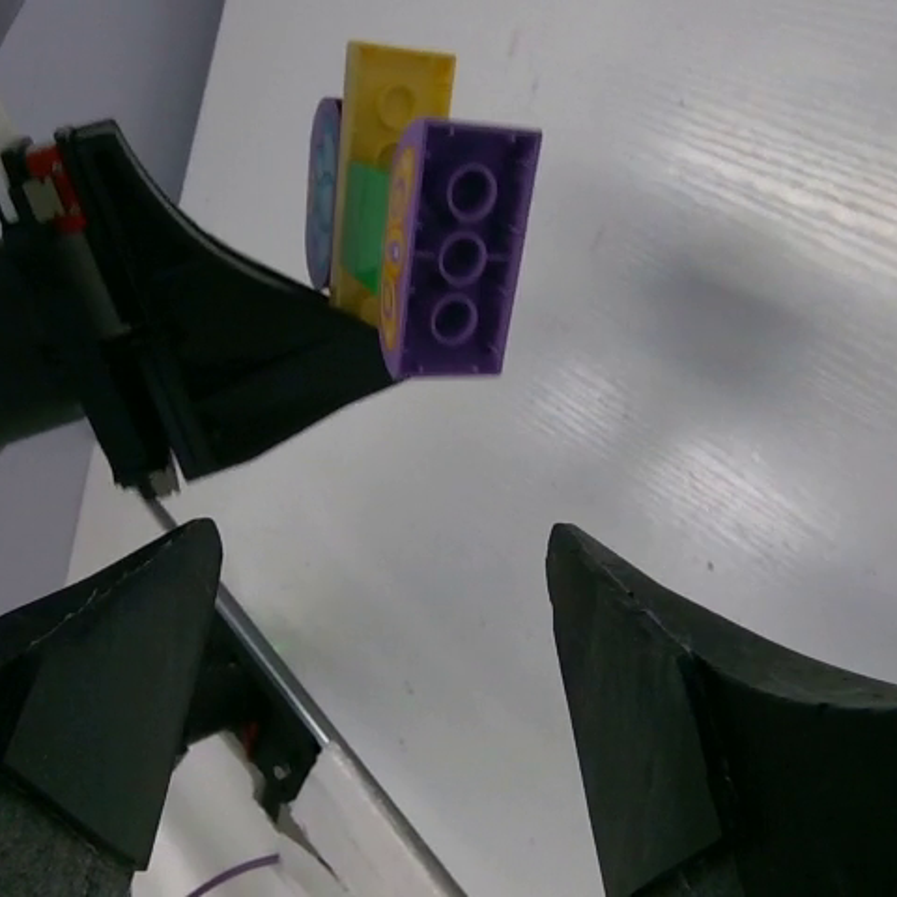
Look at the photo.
How far past the fingertips, in the pointing direction, is the purple brick near (464, 176)? In inches, please.
3.1 inches
How far does the hand have to reach forward to get level with the green brick near (365, 210)? In inches, please.
4.4 inches
how far ahead of the gripper tips is the yellow lego near (395, 85) along its axis
In inches, please.
5.1 inches
Within 0.6 inches, is the end effector aimed at the yellow lego near (395, 85)? Return a boolean.
false
Is the gripper pointing at the purple brick near (464, 176) tightly enough, meaning within 0.7 inches? Return a boolean.
false
